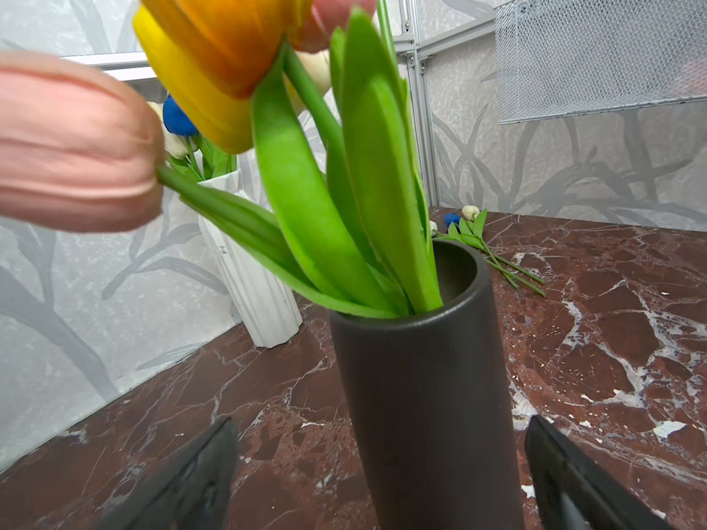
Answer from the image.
In the OpenGL convention, where the camera looks down the negative z axis, which object has a z value nearer to zero, the pink tulip located at column 61, row 133 or the white ribbed ceramic vase located at column 264, row 299?
The pink tulip
Treating the image as a 2D array with row 0 at the bottom, is the pink tulip located at column 61, row 133 in a higher-numbered row than the black vase located at column 423, row 372?
Yes
To place a cup beside the pink tulip located at column 61, row 133 on the side away from the black vase located at column 423, row 372, should it go left or right of the pink tulip located at column 61, row 133 in the image?
Left
Would it be a mistake to describe the black vase located at column 423, row 372 as being to the right of the white ribbed ceramic vase located at column 264, row 299 in this photo?
No
If you stood opposite the camera facing the lens, which side is the pink tulip located at column 61, row 133 on, right or left?
Right
